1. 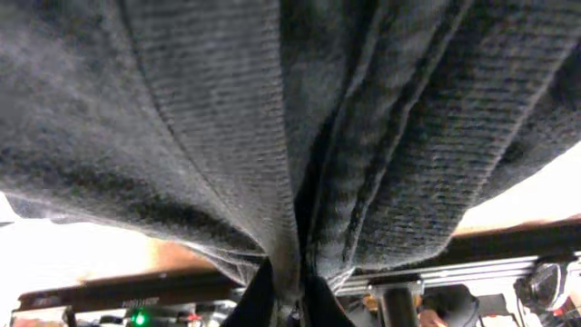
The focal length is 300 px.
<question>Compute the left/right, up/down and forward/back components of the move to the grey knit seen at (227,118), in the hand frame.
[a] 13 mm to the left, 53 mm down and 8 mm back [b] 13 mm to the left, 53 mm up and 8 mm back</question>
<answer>b</answer>
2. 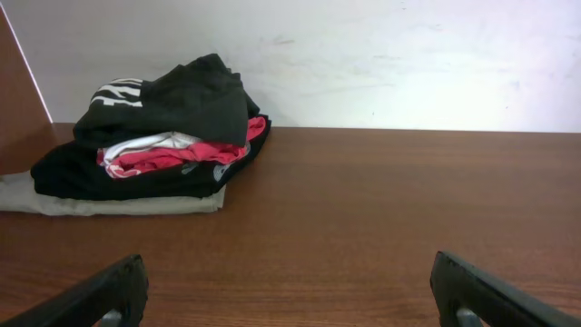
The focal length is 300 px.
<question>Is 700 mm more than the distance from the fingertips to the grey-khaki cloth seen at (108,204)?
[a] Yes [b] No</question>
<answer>a</answer>
